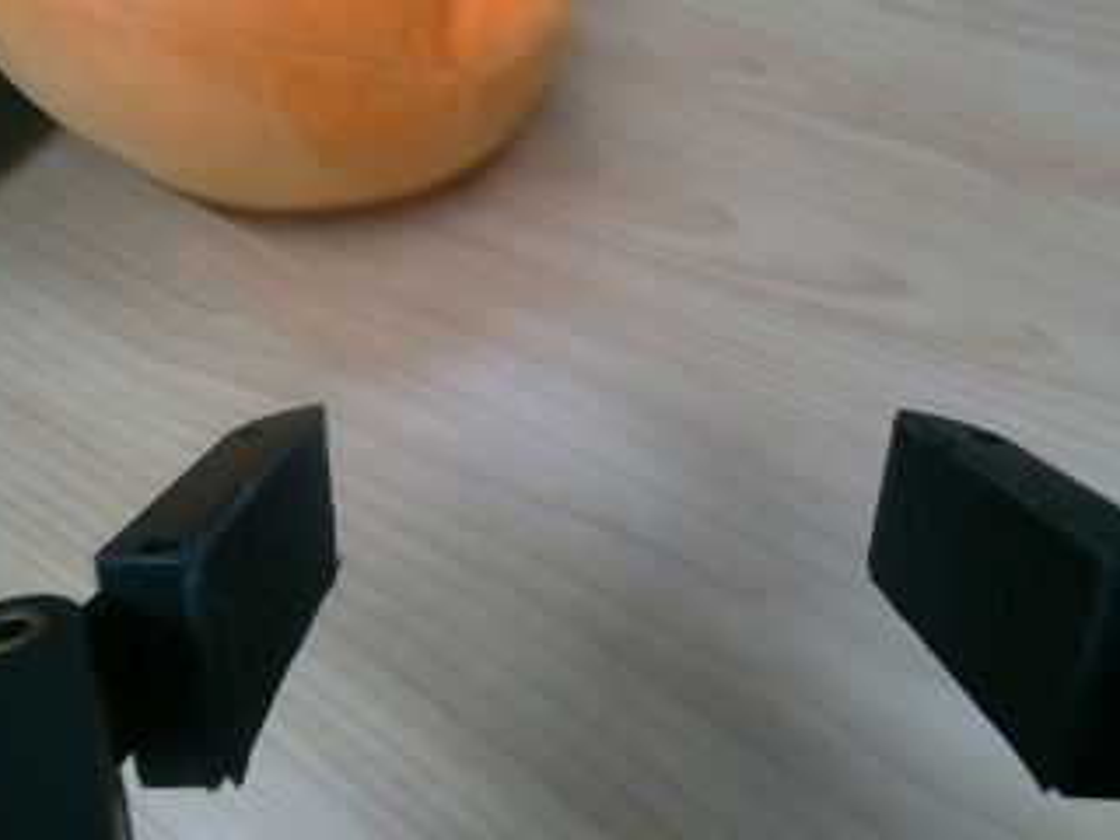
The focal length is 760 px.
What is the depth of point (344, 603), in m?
0.171
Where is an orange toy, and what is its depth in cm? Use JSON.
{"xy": [267, 89], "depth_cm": 16.4}
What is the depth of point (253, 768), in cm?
15.7
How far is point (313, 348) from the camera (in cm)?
20.4
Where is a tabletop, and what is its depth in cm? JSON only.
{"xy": [838, 211], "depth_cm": 21.3}
